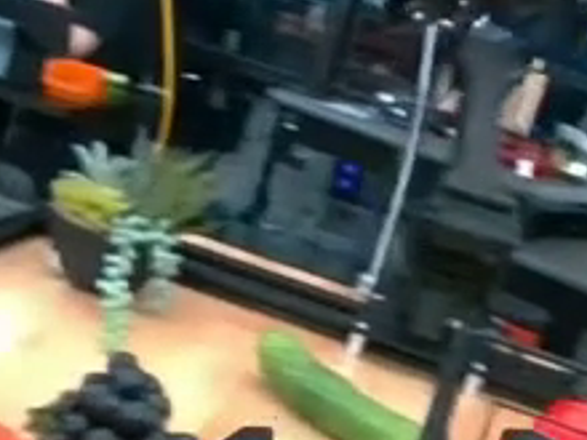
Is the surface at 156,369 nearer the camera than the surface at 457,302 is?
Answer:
yes
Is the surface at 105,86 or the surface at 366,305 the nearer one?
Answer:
surface at 366,305
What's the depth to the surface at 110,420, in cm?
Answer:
42.0
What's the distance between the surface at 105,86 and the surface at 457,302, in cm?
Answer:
176.1
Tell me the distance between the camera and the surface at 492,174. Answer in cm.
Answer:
77.1
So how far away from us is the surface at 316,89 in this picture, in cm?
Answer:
148.2
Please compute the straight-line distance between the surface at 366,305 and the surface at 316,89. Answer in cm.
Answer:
73.3
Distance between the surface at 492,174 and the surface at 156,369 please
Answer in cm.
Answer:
34.7
